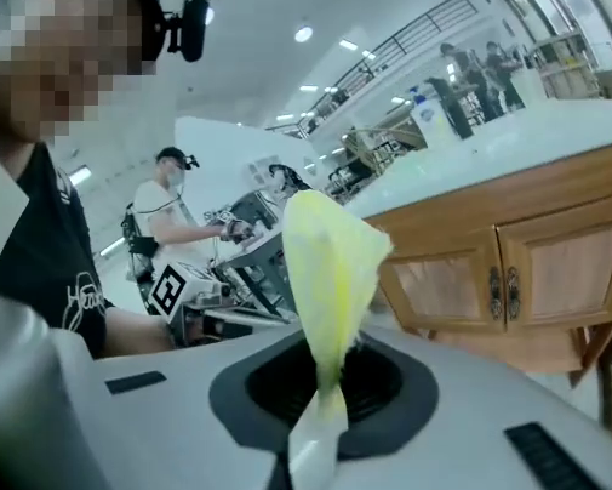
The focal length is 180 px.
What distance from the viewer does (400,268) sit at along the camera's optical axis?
37.1 cm

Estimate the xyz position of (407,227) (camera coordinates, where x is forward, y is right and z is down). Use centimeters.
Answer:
(29.8, 18.3, -3.0)

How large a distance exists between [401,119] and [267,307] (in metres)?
6.40

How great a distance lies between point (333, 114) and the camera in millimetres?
5390

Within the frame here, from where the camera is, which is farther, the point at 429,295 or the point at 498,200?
the point at 429,295

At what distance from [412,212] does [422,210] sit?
0.02m

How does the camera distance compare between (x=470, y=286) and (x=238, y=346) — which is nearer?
(x=238, y=346)

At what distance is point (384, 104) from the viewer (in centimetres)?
458.4

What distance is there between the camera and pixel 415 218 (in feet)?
0.91

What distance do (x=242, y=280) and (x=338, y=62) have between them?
614.9 centimetres

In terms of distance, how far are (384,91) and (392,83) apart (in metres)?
0.36

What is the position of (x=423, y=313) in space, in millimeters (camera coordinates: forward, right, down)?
(399, 294, 181)

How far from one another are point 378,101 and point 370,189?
21.233 feet

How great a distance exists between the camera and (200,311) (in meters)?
0.21

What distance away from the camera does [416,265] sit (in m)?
0.34

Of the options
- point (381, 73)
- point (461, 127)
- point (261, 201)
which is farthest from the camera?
point (381, 73)

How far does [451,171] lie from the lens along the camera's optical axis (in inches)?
8.38

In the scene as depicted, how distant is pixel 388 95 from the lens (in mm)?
4331

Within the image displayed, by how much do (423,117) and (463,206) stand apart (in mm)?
364

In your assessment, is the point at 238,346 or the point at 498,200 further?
the point at 498,200

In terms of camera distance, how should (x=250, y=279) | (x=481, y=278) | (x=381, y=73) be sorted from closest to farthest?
(x=481, y=278), (x=250, y=279), (x=381, y=73)

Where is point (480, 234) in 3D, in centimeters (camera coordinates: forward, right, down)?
(21.1, 27.0, -1.1)

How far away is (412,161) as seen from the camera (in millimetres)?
442
